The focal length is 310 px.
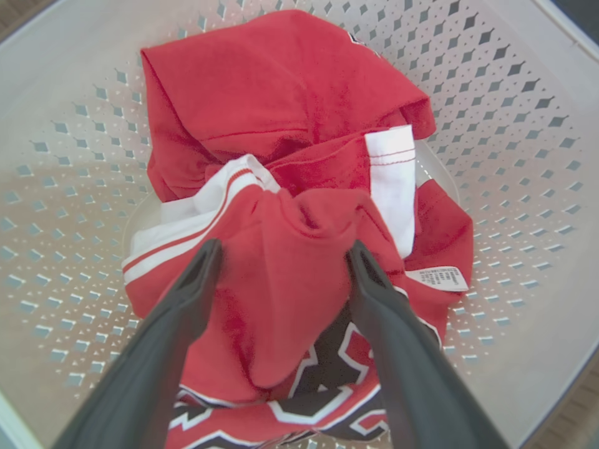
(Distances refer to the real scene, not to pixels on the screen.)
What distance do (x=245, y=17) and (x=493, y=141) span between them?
181mm

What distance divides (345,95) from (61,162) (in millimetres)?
159

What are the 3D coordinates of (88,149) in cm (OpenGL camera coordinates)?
(-11.7, 4.2, -16.0)

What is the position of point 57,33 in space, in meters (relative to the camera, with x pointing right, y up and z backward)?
(-0.098, 0.078, -0.115)

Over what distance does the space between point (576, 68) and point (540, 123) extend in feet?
0.106

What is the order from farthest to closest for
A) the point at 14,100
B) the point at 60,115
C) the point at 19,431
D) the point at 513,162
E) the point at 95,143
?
the point at 513,162 → the point at 95,143 → the point at 60,115 → the point at 14,100 → the point at 19,431

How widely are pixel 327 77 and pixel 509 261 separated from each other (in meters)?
0.147

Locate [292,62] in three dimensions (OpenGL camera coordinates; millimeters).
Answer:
(-4, 93, -176)

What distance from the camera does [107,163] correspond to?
0.176 m

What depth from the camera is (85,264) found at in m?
0.163

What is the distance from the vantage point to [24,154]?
0.129m

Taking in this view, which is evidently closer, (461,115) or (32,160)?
(32,160)

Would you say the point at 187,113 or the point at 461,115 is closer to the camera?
the point at 187,113

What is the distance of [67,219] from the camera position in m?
0.159

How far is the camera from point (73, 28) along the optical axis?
0.119m

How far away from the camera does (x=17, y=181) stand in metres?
0.128

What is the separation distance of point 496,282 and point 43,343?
0.727 ft

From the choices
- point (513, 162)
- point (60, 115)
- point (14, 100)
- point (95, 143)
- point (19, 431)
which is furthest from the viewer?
point (513, 162)

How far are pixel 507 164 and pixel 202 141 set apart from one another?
0.647 ft

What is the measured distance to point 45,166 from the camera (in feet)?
0.462

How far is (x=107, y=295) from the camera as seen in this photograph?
0.548ft

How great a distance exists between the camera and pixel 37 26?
0.108 meters

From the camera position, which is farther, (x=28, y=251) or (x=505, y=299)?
(x=505, y=299)
